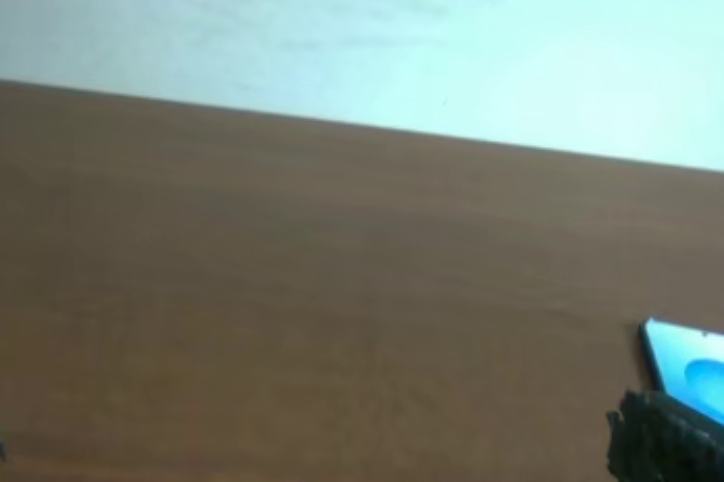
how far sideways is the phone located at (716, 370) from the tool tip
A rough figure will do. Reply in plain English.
The horizontal offset in the image from the tool tip to the phone located at (716, 370) is 229 millimetres right.
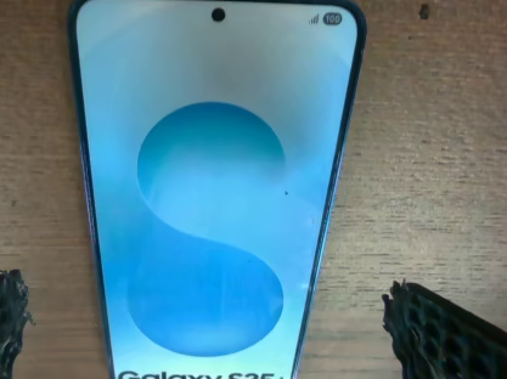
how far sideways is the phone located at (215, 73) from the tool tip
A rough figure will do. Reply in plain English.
The horizontal offset in the image from the tool tip to the phone located at (215, 73) is 1 millimetre right.
